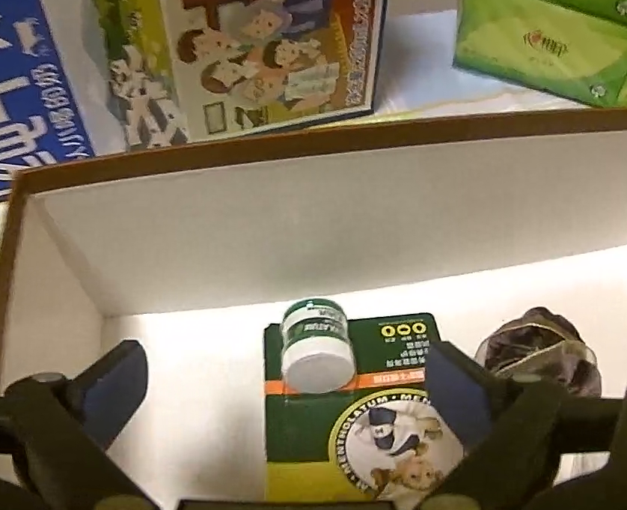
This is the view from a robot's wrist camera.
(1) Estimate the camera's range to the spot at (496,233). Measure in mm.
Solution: 269 mm
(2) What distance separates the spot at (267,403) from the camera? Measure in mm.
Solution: 246 mm
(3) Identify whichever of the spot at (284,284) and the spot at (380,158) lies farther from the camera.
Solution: the spot at (284,284)
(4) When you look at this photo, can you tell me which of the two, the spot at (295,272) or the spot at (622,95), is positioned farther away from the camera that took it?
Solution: the spot at (622,95)
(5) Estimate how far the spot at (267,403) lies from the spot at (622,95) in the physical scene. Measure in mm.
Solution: 333 mm
